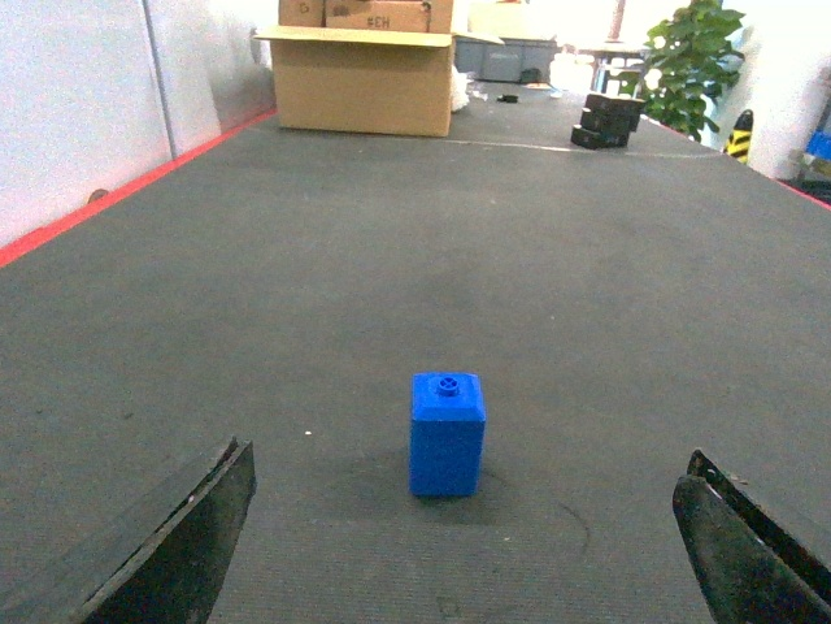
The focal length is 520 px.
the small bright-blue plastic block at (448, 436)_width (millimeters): 45
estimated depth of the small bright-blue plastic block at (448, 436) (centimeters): 32
